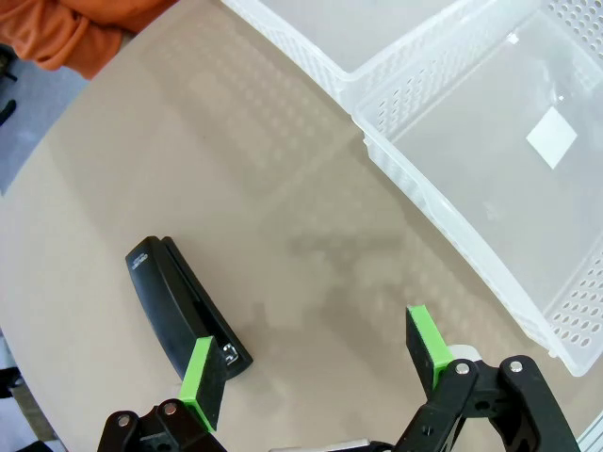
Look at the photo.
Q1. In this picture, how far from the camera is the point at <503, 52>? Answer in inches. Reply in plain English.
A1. The range from the camera to the point at <503, 52> is 9.4 inches.

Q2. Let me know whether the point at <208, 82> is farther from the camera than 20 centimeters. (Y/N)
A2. Y.

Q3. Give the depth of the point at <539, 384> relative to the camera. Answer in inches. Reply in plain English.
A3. The camera sees the point at <539, 384> at a depth of 3.1 inches.

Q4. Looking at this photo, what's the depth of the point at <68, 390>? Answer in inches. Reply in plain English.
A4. The estimated depth of the point at <68, 390> from the camera is 10.5 inches.

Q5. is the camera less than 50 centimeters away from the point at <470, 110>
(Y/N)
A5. Y.

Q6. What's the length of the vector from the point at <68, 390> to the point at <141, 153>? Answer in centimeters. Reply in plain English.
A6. As the crow flies, the point at <68, 390> to the point at <141, 153> is 25.3 centimeters.

